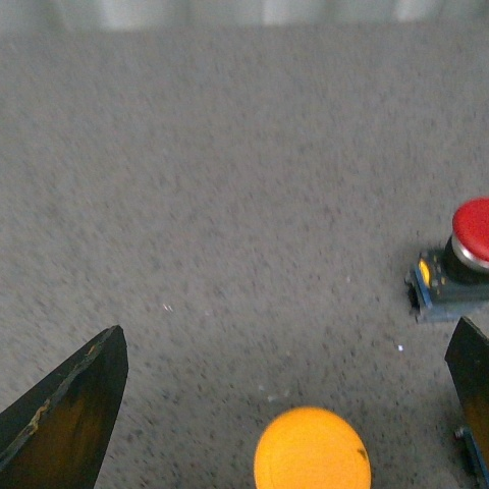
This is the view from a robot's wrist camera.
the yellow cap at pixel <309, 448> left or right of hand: Right.
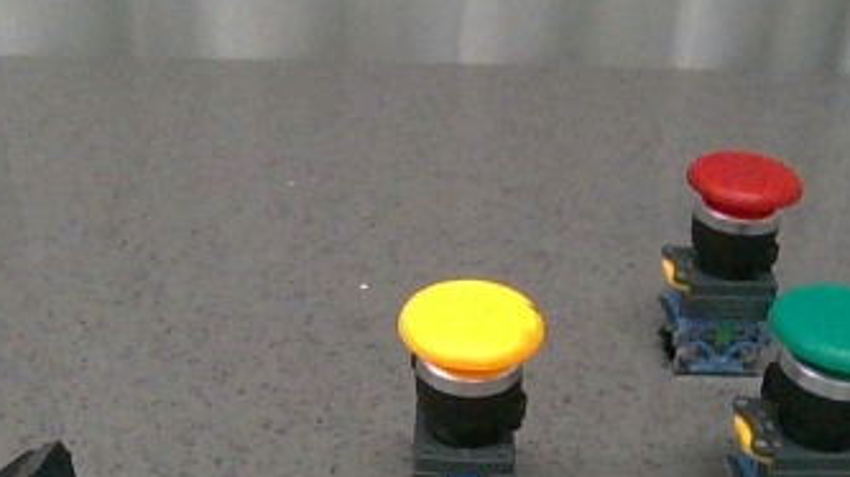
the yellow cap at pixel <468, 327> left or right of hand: Right.
